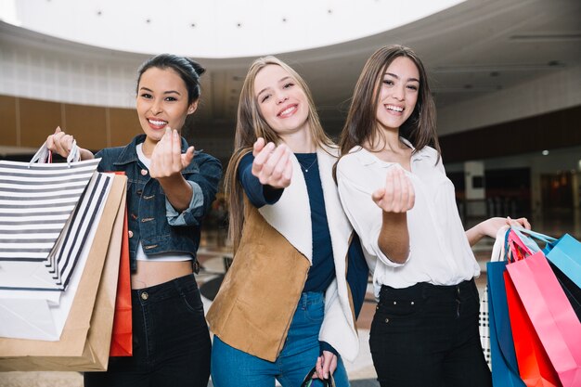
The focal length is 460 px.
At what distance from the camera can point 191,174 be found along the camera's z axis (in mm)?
1380

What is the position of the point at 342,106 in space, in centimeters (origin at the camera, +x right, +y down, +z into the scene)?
(20, -34, 180)

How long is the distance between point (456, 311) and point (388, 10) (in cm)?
931

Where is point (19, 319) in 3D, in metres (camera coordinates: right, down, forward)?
(-0.59, 0.27, 1.00)

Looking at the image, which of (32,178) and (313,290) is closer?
(32,178)

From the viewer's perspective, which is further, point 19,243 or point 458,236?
point 458,236

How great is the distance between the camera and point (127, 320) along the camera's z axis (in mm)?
1123

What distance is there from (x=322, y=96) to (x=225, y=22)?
18.3 feet

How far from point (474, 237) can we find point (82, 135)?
11.5 m

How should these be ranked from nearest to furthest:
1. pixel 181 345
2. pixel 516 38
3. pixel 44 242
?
1. pixel 44 242
2. pixel 181 345
3. pixel 516 38

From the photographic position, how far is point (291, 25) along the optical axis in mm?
10609

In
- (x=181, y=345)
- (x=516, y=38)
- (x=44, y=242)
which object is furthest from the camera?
(x=516, y=38)

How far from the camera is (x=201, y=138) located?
23312 millimetres

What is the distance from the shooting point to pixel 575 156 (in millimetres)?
22719

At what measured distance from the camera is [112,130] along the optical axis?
38.4 ft

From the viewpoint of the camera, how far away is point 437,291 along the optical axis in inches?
49.3

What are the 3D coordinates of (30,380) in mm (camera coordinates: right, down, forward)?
(-1768, 1274, 3131)

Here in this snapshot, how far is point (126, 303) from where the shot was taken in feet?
3.69

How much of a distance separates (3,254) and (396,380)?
1004 mm

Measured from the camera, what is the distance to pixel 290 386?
1327 mm

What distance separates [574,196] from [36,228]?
2824cm

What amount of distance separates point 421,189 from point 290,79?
517 mm

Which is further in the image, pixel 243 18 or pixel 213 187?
pixel 243 18
